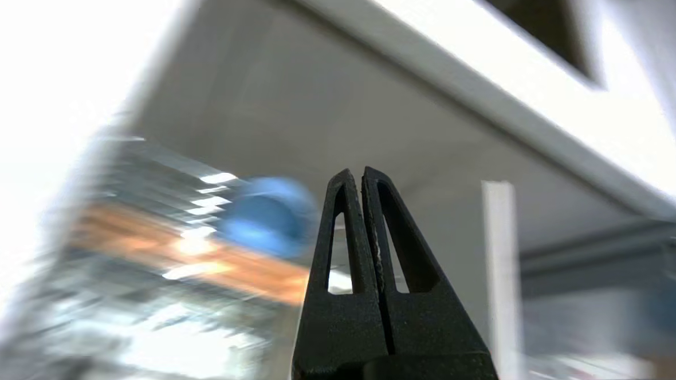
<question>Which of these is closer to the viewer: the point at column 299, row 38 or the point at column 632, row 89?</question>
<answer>the point at column 299, row 38</answer>
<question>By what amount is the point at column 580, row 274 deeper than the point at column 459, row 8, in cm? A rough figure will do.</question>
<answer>around 31 centimetres</answer>
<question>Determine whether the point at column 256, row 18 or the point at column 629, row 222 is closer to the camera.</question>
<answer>the point at column 256, row 18</answer>
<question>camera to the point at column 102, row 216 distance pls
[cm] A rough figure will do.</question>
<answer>around 40 centimetres</answer>
